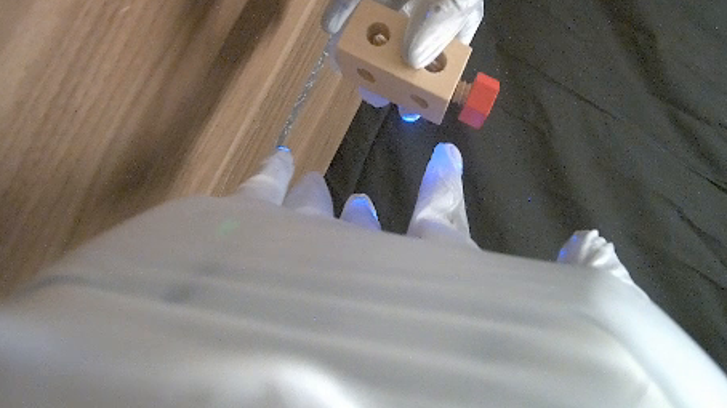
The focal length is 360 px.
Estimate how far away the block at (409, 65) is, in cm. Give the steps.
True span: about 6.7 cm
Edges: (341, 32), (457, 89)
Span in the image = sqrt((457 - 341)^2 + (89 - 32)^2) = 129 px
Distance from the camera = focal length * true span / span in the image = 360 * 6.7 / 129 = 18.7 cm
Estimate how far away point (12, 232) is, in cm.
15.9
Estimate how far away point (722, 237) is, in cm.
66.1
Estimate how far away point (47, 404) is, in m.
0.047
